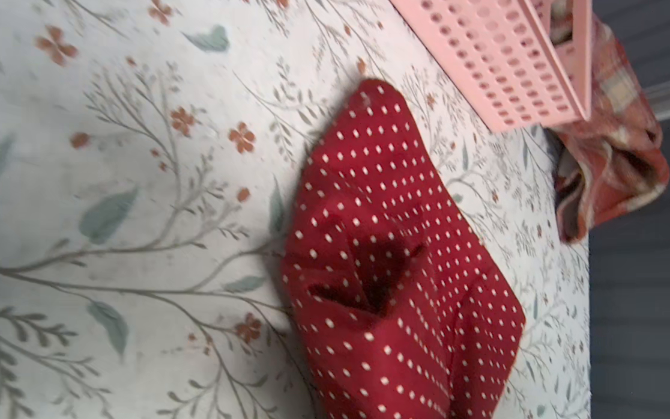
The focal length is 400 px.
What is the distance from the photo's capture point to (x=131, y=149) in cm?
17.0

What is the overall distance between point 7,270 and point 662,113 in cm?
92.1

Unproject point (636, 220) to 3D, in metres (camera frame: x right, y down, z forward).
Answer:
(0.475, 0.023, 0.741)

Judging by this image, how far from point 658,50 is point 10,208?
2.774 ft

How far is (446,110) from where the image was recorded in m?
0.402

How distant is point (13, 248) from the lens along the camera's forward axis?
5.09 inches

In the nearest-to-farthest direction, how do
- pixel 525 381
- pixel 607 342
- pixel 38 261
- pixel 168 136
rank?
1. pixel 38 261
2. pixel 168 136
3. pixel 525 381
4. pixel 607 342

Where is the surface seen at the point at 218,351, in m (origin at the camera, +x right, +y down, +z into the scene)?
(-0.057, 0.065, 0.186)

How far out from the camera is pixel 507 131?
50.9 cm

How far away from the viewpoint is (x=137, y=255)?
0.536ft

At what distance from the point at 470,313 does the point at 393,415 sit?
0.563ft

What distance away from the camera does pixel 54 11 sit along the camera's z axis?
0.507ft

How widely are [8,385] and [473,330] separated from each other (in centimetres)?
32.8

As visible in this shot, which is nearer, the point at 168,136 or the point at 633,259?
the point at 168,136

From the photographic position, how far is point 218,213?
0.651 feet

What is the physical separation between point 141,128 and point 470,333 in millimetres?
297

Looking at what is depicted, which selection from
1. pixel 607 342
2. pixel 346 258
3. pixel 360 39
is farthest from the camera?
pixel 607 342

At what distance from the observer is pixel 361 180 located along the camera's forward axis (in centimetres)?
27.5

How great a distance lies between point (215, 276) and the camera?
0.627ft

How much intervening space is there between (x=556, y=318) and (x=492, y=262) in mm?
215

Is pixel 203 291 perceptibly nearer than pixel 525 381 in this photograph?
Yes

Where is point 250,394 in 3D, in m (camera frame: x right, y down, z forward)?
(-0.044, 0.089, 0.196)

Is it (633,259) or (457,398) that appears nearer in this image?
(457,398)
